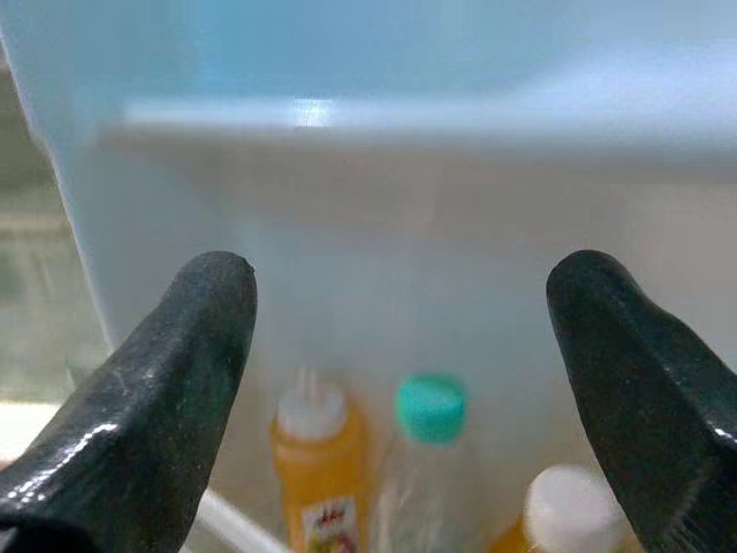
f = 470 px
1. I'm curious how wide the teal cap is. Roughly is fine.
3 centimetres
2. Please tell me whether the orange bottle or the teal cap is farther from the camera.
the orange bottle
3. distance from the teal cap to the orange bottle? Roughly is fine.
9 centimetres
